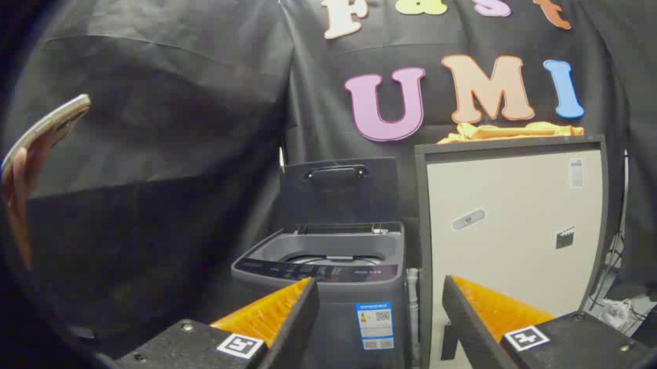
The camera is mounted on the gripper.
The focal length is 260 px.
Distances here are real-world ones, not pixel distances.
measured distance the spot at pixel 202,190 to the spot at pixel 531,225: 0.715 meters
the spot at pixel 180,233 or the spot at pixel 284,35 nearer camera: the spot at pixel 180,233
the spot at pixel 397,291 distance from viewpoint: 0.408 meters
